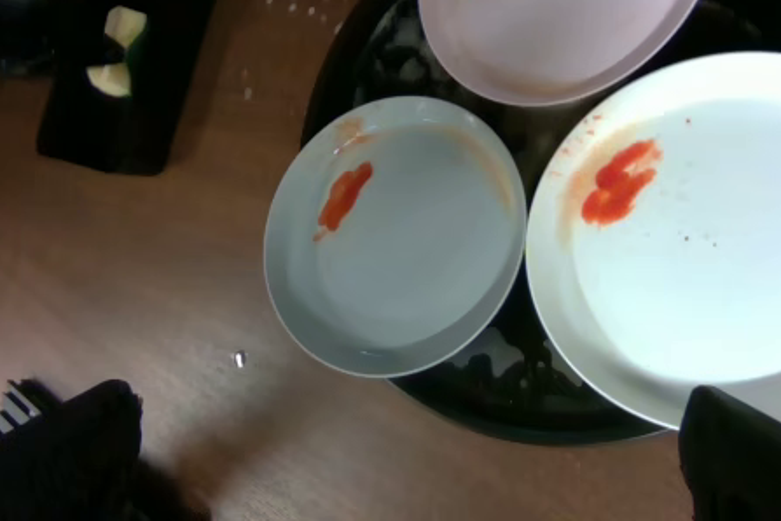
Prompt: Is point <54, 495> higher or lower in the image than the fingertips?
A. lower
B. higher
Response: A. lower

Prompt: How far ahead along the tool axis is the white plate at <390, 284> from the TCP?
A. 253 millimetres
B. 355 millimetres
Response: A. 253 millimetres

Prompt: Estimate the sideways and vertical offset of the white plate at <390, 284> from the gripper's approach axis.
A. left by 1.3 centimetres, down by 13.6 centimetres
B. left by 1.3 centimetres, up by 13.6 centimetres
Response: A. left by 1.3 centimetres, down by 13.6 centimetres

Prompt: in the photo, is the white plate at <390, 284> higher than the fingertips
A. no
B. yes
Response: B. yes

